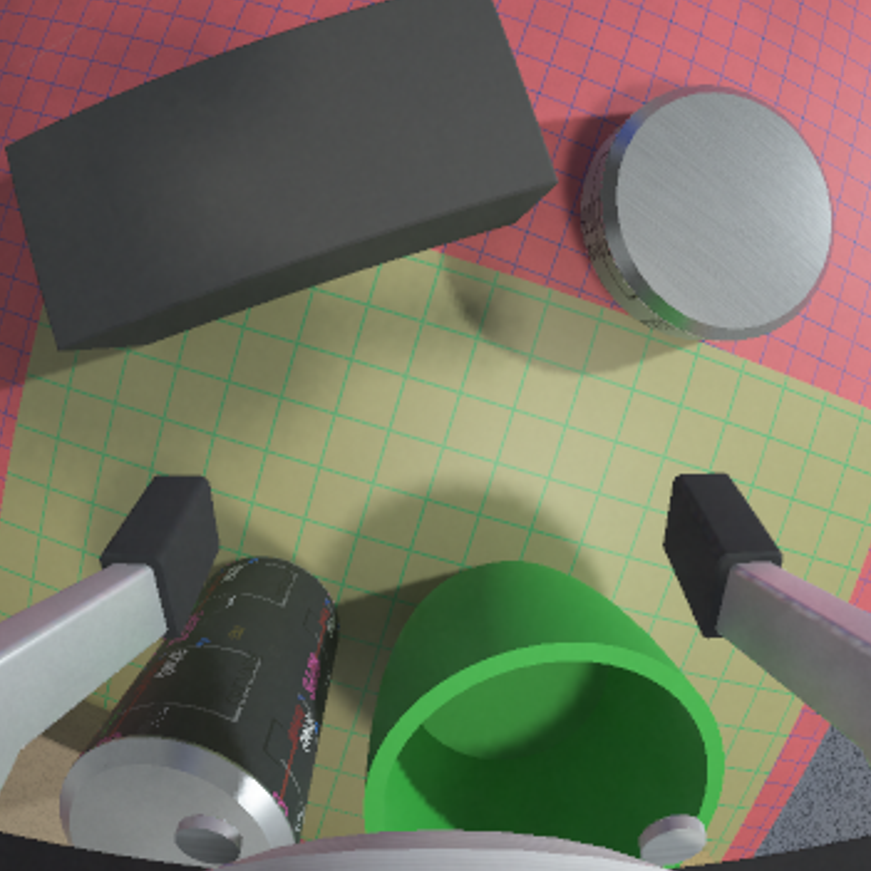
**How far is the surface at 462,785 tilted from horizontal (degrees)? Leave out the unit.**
82

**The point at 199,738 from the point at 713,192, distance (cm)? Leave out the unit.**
20.8

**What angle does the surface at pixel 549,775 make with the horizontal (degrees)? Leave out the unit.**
81

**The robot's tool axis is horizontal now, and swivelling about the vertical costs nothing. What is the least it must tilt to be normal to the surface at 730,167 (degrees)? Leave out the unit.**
90

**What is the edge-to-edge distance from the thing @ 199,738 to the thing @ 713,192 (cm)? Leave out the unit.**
14.2

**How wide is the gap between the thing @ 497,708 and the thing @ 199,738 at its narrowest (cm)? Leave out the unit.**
1.4

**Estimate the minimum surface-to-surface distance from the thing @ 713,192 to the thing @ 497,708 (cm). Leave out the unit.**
8.6

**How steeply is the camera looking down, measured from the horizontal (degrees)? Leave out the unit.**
82

